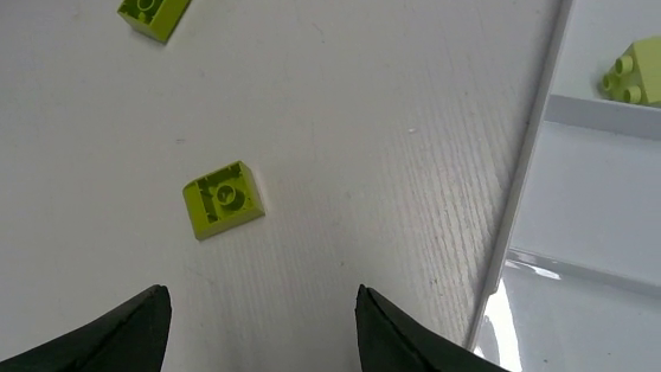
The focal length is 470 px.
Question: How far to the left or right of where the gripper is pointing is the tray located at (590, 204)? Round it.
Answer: Maybe 17 cm right.

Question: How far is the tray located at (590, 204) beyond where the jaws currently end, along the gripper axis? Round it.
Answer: About 9 cm.

